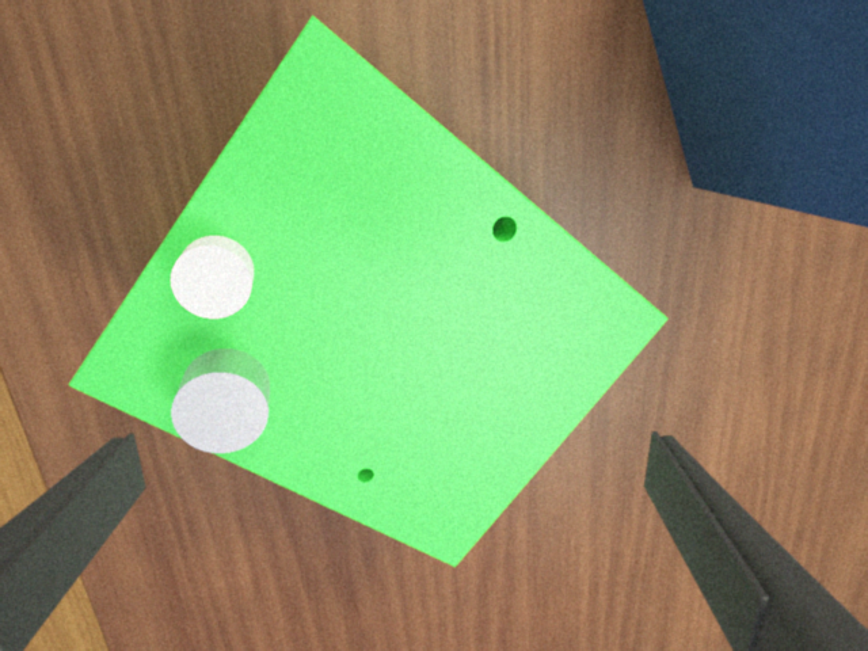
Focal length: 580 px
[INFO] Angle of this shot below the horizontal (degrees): 65
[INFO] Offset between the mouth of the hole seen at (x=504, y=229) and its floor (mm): 12
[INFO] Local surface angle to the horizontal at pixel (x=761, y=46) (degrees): 90
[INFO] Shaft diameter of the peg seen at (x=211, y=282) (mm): 18
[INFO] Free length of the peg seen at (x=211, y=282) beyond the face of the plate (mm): 11
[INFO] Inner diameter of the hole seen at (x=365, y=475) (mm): 5
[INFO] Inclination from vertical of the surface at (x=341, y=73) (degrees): 90
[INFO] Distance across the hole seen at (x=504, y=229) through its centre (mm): 7
